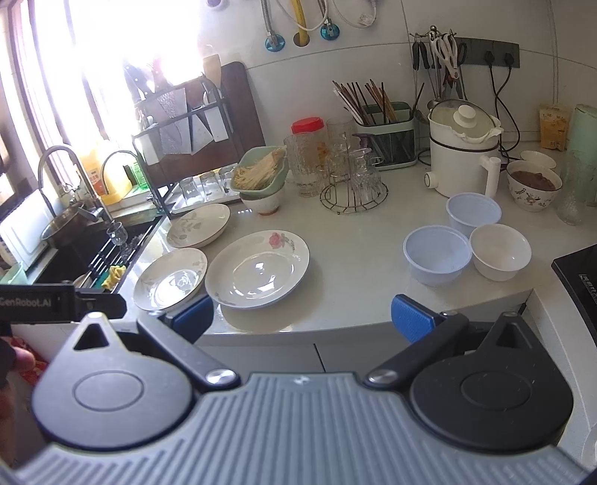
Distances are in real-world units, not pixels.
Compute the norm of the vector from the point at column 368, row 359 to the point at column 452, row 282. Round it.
about 20 cm
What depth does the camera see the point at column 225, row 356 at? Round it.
about 47 cm
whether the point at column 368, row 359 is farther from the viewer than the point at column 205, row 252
no
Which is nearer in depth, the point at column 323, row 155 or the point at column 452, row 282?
the point at column 452, row 282
